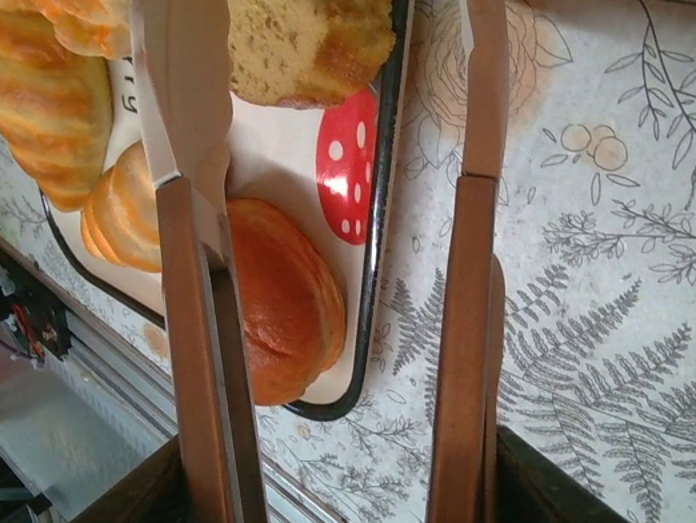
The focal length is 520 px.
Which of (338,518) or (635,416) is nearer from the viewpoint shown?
(635,416)

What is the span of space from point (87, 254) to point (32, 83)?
0.431 ft

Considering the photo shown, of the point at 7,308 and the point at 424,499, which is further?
the point at 7,308

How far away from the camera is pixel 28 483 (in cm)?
80.4

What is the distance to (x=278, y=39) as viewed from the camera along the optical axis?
16.0cm

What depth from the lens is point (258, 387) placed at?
0.215 metres

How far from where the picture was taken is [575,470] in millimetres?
196

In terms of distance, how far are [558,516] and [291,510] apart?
310 millimetres

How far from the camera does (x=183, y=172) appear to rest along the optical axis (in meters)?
0.091

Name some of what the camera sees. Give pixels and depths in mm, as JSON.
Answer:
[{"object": "bun", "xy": [283, 295], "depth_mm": 201}, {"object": "slice", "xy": [303, 22], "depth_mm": 149}]

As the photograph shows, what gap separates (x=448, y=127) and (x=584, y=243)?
0.187ft

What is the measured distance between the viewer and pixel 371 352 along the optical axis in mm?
218

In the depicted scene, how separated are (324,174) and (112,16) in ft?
0.338

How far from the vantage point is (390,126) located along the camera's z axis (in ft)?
0.554

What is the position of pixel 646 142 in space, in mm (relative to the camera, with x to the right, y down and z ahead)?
(81, -32, 143)

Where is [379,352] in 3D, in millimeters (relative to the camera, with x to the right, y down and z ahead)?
(14, 41, 234)

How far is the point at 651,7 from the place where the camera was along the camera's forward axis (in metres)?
0.132

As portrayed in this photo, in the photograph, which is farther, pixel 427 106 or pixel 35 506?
pixel 35 506
